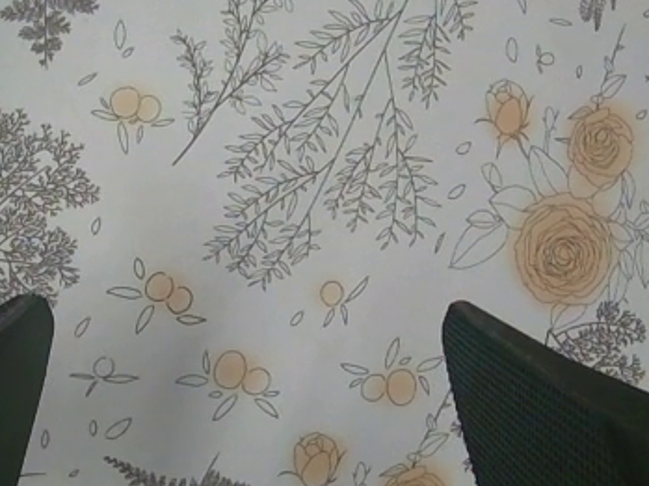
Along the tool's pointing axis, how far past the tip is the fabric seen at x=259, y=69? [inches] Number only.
4.5

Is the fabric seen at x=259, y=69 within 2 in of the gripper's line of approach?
yes

